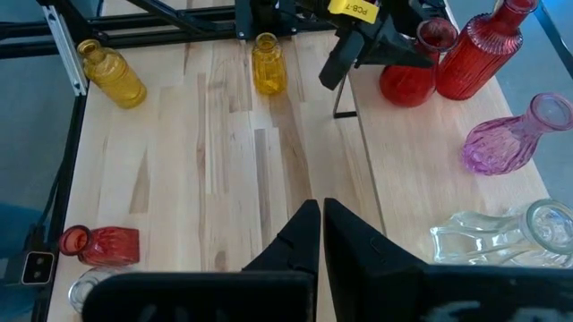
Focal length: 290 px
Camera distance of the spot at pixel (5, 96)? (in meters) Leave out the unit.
0.559
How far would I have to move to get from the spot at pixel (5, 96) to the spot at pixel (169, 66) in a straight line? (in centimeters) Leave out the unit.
31.8
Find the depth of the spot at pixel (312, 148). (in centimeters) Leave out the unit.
51.3
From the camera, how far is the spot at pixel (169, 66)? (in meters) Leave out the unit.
0.579
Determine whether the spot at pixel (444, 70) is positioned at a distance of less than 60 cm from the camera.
yes
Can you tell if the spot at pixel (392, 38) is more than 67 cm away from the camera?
no
